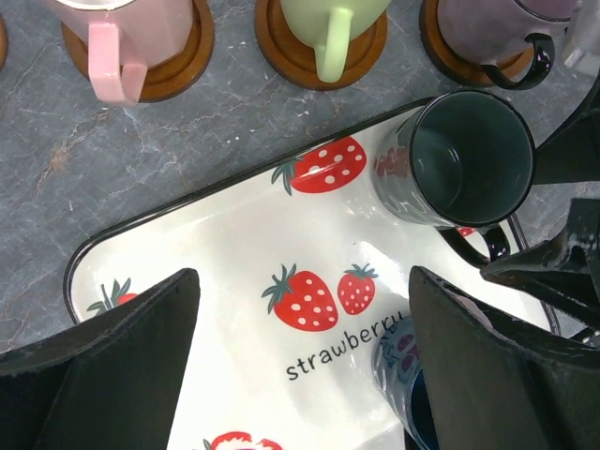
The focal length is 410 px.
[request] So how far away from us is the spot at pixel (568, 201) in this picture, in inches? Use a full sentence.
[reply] The distance between the lens and the spot at pixel (568, 201) is 14.6 inches.
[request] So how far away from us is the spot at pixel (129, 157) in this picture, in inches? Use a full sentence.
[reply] The distance between the lens and the spot at pixel (129, 157) is 12.4 inches.
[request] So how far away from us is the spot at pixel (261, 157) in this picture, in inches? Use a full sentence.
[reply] The distance between the lens and the spot at pixel (261, 157) is 12.9 inches.
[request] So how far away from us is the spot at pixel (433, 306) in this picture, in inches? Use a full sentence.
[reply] The distance between the lens and the spot at pixel (433, 306) is 4.7 inches.
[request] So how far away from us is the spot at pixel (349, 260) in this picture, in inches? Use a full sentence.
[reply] The distance between the lens and the spot at pixel (349, 260) is 13.2 inches.
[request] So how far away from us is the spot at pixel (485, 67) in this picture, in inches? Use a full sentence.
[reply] The distance between the lens and the spot at pixel (485, 67) is 12.9 inches.
